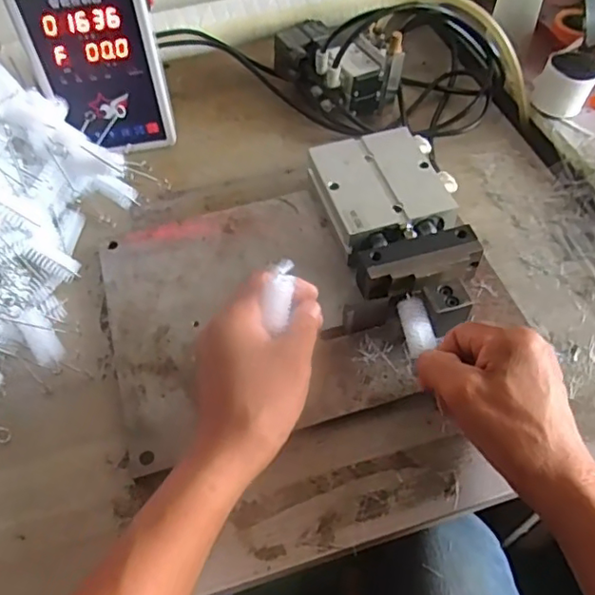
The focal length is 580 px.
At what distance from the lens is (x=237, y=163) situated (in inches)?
23.66

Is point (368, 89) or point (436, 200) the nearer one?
point (436, 200)

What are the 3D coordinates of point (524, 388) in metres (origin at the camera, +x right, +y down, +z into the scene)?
(0.129, 0.052, 0.332)

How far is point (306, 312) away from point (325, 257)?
10.8 centimetres

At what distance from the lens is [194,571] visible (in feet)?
1.112

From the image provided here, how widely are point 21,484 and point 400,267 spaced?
1.030 feet

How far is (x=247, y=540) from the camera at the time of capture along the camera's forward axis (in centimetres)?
37.8

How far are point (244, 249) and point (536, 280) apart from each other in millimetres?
253

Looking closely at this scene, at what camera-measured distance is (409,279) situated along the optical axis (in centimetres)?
44.4

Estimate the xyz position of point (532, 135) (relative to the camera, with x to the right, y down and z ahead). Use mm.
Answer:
(243, -167, 599)

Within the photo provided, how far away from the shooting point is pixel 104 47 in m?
0.512

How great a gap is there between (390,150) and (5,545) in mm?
429

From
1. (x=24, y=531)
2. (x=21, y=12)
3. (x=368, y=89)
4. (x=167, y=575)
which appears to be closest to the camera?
(x=167, y=575)

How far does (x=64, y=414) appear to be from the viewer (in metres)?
0.435

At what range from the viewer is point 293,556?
0.371m

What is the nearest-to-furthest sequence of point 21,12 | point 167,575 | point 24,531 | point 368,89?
1. point 167,575
2. point 24,531
3. point 21,12
4. point 368,89

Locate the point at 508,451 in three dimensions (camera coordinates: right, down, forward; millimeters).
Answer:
(119, 87, 326)

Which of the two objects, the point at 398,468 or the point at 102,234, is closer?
the point at 398,468

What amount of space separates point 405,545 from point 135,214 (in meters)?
0.388

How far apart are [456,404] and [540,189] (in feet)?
1.007

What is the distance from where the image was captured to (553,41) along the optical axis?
0.626m

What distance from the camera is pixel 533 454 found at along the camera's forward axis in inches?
12.54

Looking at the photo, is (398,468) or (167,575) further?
(398,468)
